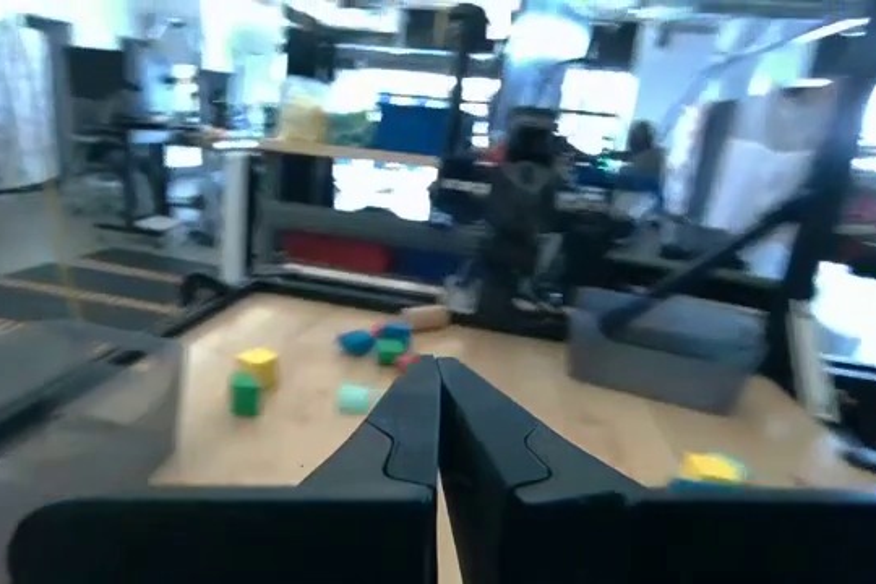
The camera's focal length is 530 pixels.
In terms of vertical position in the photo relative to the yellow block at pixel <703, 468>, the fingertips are further up.
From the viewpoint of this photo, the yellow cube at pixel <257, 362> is 507 millimetres away.
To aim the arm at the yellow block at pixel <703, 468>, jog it 251 millimetres right and 223 millimetres down.
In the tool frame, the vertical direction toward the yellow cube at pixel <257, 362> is down.
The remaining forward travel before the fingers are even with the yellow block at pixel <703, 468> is 260 millimetres.
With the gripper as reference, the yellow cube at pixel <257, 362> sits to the left.
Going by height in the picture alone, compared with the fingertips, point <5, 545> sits lower.
